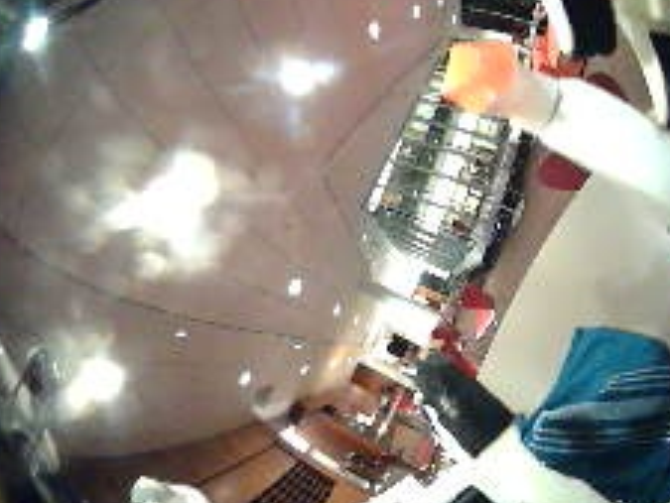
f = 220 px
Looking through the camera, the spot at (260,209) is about 99.9 in away.
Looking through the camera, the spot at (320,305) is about 164.9 in away.
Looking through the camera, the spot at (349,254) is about 171.6 in away.
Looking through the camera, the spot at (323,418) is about 182.2 in away.
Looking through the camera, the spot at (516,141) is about 123.8 in away.
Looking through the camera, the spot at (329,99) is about 101.7 in away.
